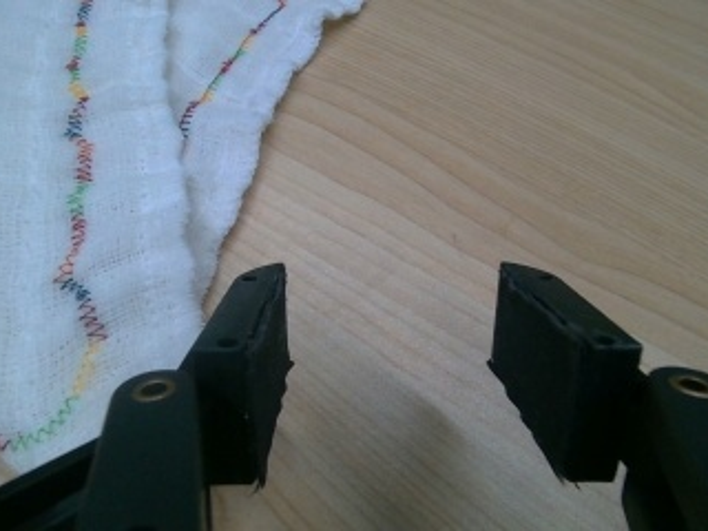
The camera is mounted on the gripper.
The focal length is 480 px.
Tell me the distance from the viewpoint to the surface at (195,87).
~18.2 cm
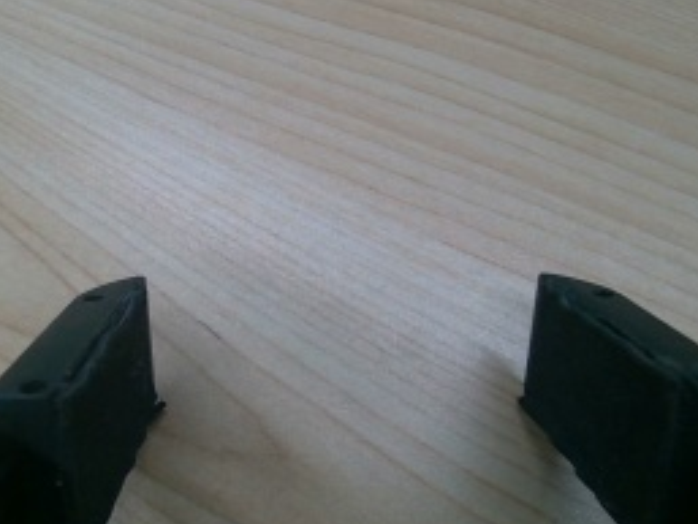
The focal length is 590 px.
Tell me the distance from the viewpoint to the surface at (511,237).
~12.9 cm
